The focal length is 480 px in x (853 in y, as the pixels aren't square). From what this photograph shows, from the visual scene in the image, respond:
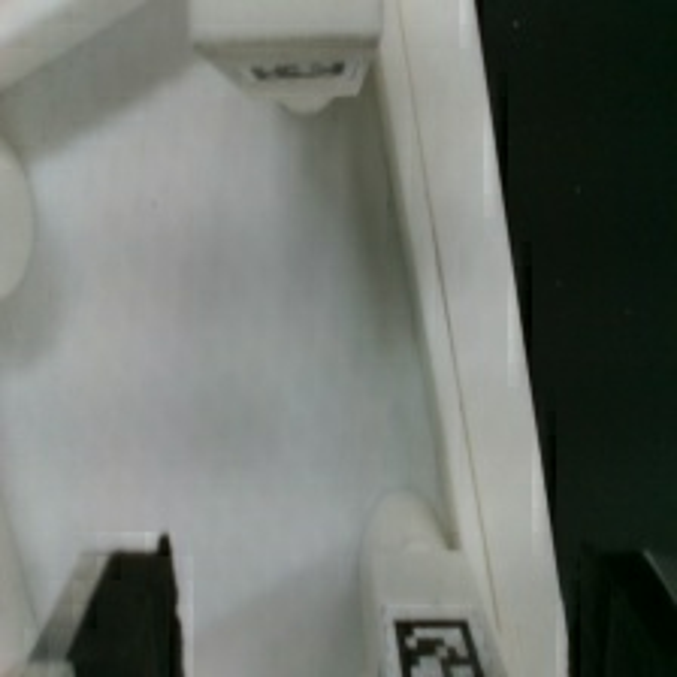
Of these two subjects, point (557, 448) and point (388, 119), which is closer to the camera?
point (388, 119)

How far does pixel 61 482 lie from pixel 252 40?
5.55 inches

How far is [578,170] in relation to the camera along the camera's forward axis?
0.169 m

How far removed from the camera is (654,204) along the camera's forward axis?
17.1 cm

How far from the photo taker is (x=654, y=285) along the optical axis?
6.88 inches

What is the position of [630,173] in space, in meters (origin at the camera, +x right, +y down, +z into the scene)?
(0.102, -0.032, 0.170)

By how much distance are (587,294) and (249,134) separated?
0.125 meters

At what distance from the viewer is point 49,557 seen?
175mm

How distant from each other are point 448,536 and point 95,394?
4.98 inches

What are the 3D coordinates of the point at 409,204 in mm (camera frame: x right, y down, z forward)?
(20, -21, 141)

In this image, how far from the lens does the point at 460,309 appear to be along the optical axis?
0.144 meters

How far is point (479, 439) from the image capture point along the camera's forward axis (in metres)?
0.148

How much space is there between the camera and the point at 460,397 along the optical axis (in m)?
0.147

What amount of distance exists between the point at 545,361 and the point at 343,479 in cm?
7.8

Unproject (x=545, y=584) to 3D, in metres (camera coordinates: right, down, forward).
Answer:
(0.065, 0.045, 0.153)

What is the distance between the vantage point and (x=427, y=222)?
14.2 cm

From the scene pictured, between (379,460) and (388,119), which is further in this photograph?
(379,460)

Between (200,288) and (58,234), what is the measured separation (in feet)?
0.158

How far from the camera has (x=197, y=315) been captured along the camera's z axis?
16.8cm

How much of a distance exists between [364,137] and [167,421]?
0.294 ft

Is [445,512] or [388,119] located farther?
[445,512]
